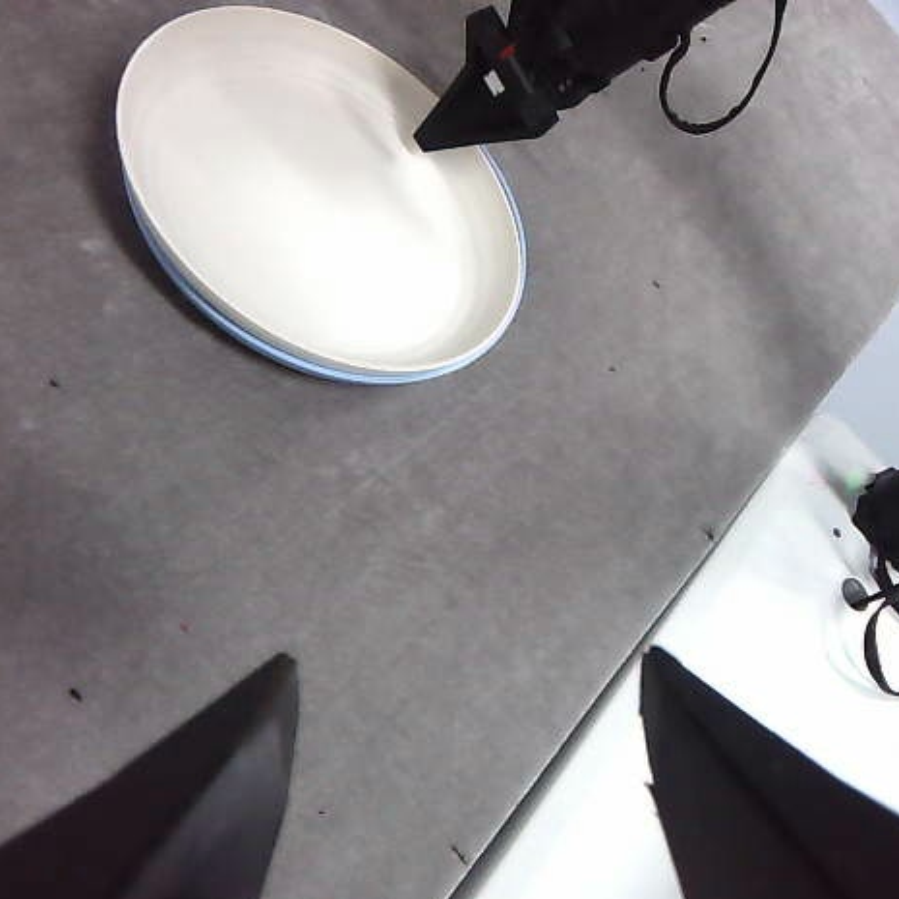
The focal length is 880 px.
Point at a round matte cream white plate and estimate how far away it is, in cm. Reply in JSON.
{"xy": [356, 256], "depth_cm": 44.0}
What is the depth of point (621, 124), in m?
0.590
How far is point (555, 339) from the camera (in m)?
0.488
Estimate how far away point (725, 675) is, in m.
0.447
